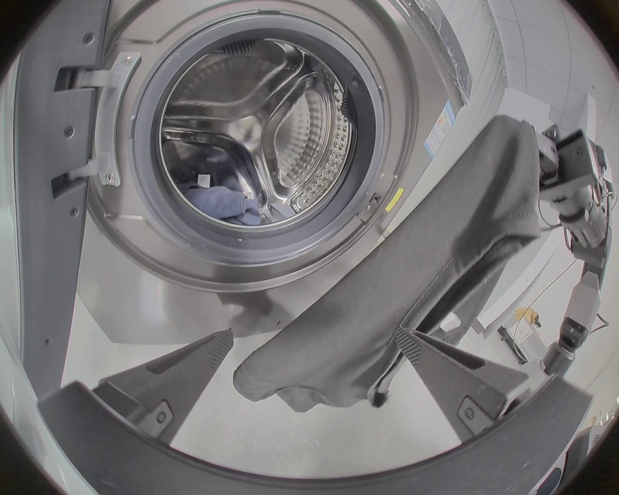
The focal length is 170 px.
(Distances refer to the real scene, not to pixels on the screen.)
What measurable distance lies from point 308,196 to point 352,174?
274 mm

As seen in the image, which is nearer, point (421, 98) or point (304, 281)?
point (421, 98)

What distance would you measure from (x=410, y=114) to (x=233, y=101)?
0.377m

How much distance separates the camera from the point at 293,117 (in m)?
0.405

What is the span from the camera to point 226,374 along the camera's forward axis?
34.9 centimetres

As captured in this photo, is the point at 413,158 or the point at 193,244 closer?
the point at 193,244

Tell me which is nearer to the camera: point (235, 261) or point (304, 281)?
point (235, 261)

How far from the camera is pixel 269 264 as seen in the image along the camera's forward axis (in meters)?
0.292

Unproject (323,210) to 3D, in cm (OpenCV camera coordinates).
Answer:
(2.7, -7.1, 33.1)

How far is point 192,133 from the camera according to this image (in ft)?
1.060

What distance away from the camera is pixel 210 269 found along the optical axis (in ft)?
0.797

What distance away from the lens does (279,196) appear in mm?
556

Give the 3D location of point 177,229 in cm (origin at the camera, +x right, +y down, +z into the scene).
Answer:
(-16.3, -2.1, 18.3)

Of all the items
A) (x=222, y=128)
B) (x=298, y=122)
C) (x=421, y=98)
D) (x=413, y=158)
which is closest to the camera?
(x=421, y=98)

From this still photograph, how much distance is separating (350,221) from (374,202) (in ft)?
0.205

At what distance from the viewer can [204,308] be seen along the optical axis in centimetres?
28.6

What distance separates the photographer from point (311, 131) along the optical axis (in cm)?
46.1

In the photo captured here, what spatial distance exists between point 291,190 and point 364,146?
35.2 centimetres

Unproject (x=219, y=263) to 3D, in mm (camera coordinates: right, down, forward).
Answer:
(-134, 24, 243)

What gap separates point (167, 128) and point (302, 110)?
0.354 metres

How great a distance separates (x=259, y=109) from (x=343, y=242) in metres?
0.378

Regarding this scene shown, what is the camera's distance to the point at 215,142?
0.361 meters

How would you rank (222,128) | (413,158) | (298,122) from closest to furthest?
(413,158)
(222,128)
(298,122)
